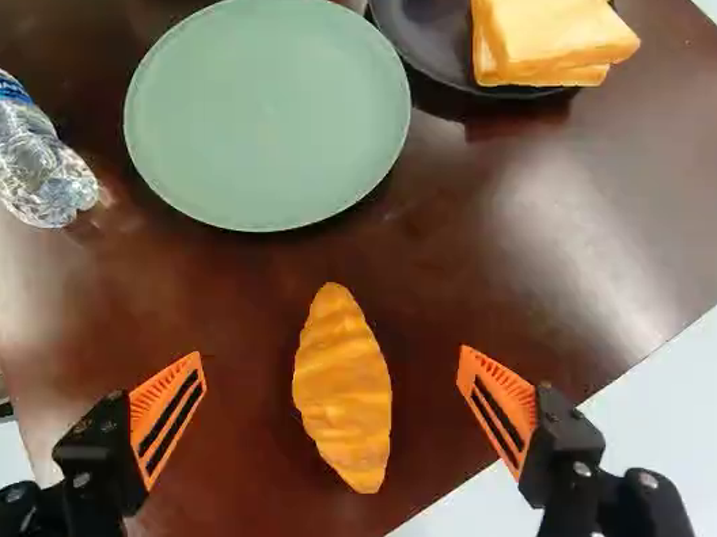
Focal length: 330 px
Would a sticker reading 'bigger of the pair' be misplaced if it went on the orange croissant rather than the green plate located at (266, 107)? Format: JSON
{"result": "yes"}
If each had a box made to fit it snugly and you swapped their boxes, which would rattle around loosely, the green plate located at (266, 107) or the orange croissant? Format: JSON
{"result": "the orange croissant"}
